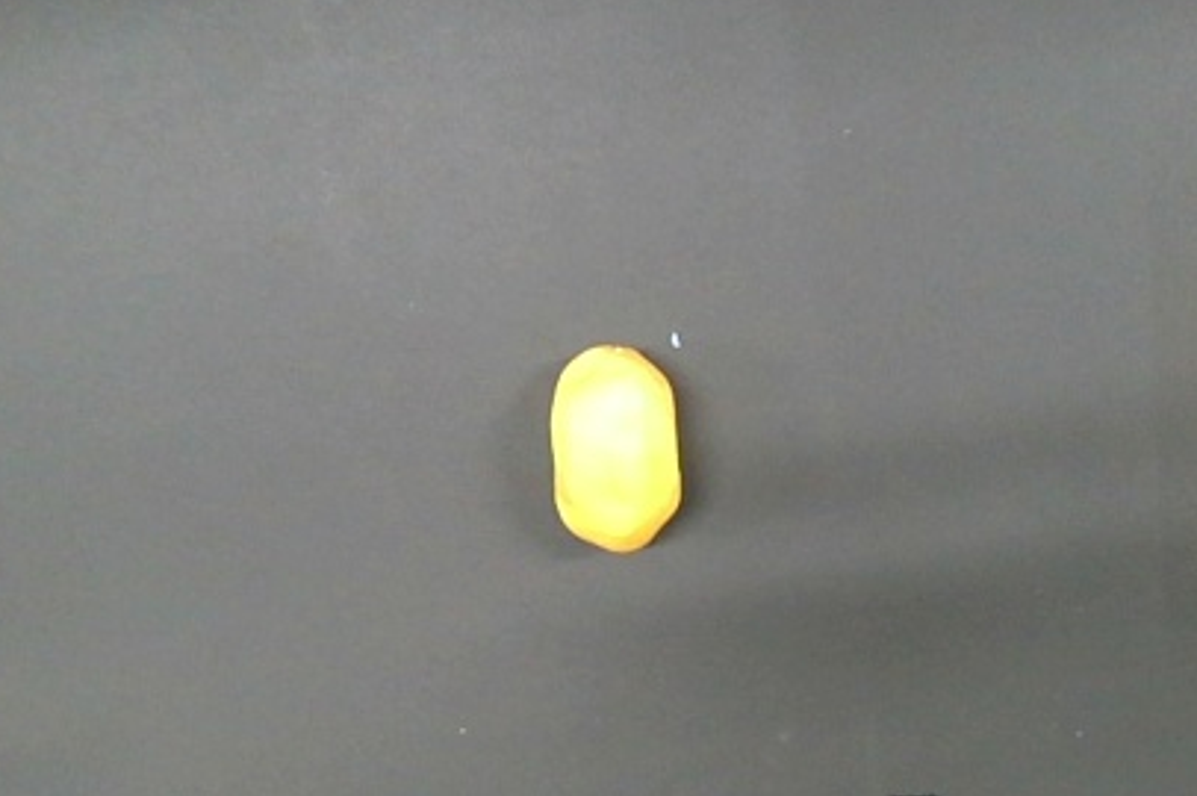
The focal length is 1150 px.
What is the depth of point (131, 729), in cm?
56.3
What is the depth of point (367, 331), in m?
0.529
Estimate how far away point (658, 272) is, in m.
0.525
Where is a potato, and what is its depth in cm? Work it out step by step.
Pixel: (617, 449)
Opposite edges: (610, 345), (622, 551)
Span in pixels = √((622 − 610)² + (551 − 345)²) = 206 px
True span ≈ 9.0 cm
Distance = focal length × true span / span in pixels = 1150 × 9.0 / 206 = 50.2 cm
